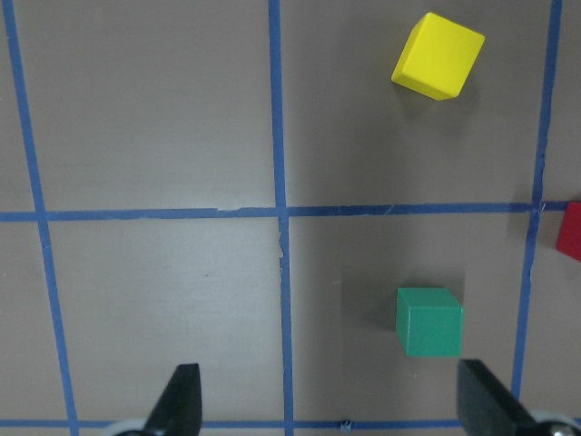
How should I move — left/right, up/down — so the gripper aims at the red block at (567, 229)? right by 24.7 centimeters, then up by 2.1 centimeters
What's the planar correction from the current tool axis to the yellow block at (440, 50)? right by 10.1 centimeters, then up by 16.9 centimeters
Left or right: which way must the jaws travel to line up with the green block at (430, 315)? right
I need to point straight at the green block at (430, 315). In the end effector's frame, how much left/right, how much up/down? right by 11.0 centimeters, then down by 5.3 centimeters
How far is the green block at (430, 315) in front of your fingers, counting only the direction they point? 21.5 centimeters
